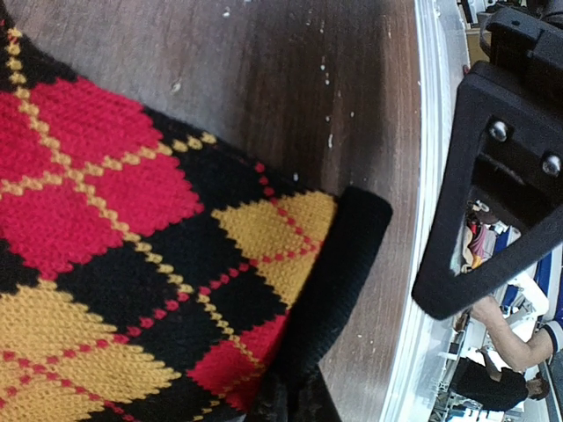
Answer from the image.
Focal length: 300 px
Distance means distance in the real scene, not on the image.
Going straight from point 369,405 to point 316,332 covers 160 mm.
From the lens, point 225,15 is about 66 mm away.
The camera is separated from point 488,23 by 70 mm.
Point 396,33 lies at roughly 169 mm from the camera.
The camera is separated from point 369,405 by 188 mm.
